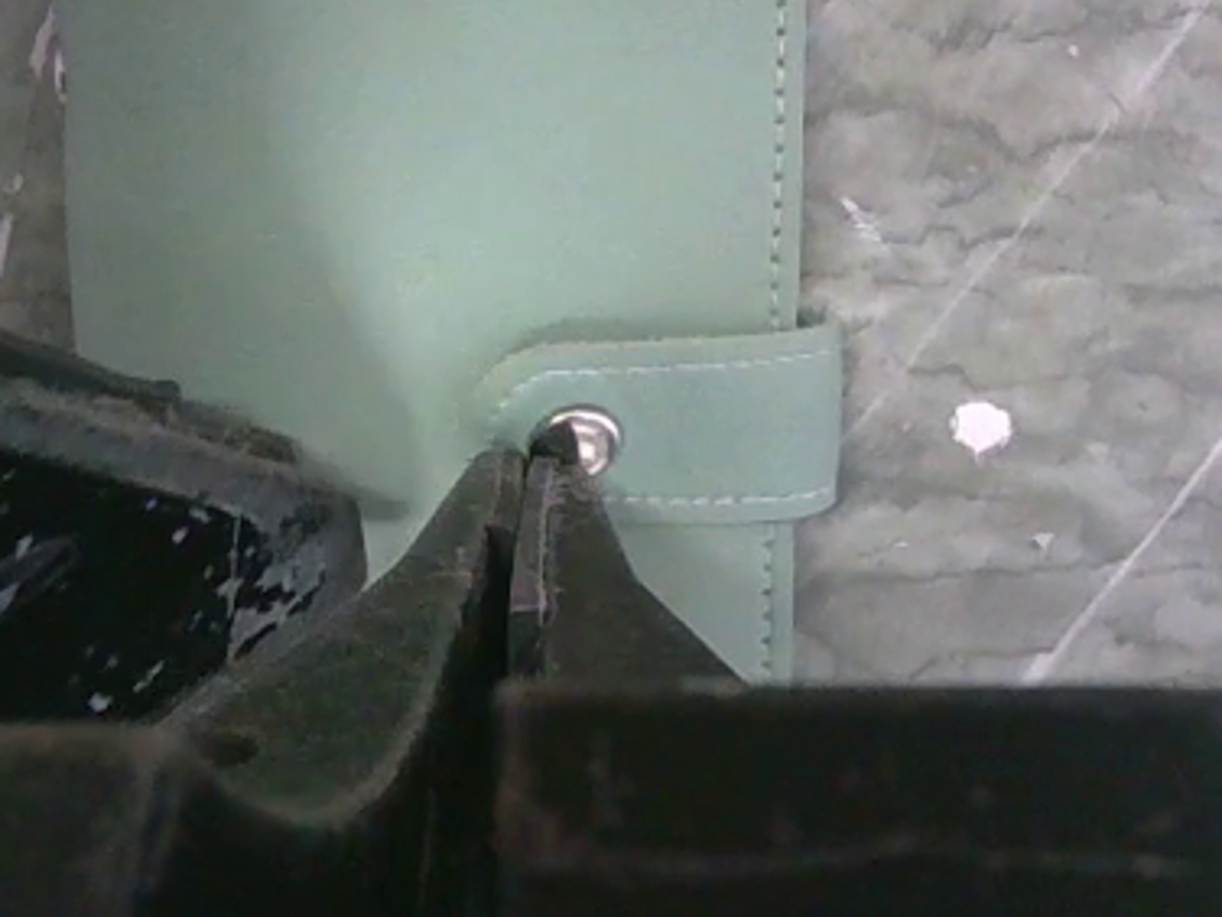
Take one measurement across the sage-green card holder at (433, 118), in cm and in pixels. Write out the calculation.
Actual span ≈ 7.8 cm
Edges: (72, 305), (793, 286)
Span in pixels = √((793 − 72)² + (305 − 286)²) = 721 px
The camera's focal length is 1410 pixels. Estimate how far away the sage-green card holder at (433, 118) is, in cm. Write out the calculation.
Depth = focal length × actual span ÷ span in pixels = 1410 × 7.8 ÷ 721 = 15.3 cm
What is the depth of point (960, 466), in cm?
17.3
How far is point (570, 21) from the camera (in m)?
0.15
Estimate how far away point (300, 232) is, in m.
0.15
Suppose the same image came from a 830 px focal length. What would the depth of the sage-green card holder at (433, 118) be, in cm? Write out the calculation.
Depth = focal length × actual span ÷ span in pixels = 830 × 7.8 ÷ 721 = 9.0 cm
